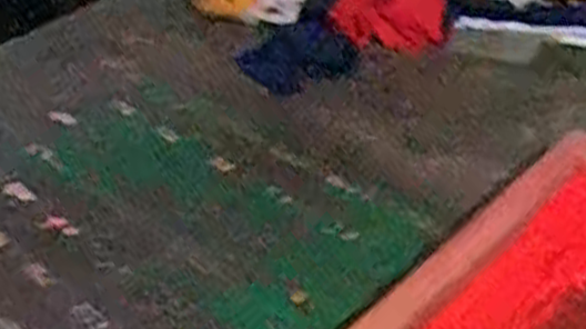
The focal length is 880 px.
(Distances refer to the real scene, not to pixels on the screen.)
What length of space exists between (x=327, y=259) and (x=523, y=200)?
164 millimetres

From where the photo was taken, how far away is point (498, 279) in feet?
2.170

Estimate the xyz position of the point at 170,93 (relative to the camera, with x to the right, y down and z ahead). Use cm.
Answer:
(-17.4, -10.0, 124.3)

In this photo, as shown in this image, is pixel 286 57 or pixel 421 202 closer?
pixel 421 202

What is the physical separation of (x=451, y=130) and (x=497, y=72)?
3.85 inches

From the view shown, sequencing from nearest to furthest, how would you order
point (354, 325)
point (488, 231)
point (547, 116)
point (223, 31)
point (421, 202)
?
point (354, 325), point (488, 231), point (421, 202), point (547, 116), point (223, 31)

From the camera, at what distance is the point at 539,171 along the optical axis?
730 mm

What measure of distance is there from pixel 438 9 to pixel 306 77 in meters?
0.188

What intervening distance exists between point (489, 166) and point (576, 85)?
150 mm

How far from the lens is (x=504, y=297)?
2.138 ft

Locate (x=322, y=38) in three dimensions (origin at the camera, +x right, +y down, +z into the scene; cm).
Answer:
(3.4, -14.5, 101.7)

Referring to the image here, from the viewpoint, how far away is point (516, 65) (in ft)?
3.113

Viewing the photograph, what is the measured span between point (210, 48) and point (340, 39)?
19.1 centimetres

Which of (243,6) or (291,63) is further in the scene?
(243,6)

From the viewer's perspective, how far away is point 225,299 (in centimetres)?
67.0

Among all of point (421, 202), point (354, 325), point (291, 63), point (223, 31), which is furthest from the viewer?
point (223, 31)

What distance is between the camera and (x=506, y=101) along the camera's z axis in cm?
90.1

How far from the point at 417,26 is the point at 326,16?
0.108m

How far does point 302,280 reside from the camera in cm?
69.2

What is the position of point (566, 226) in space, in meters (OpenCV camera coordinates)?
(0.215, 0.049, 0.697)

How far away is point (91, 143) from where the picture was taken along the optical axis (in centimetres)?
98.3

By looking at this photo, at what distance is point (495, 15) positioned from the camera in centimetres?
103.5

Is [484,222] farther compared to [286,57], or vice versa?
[286,57]
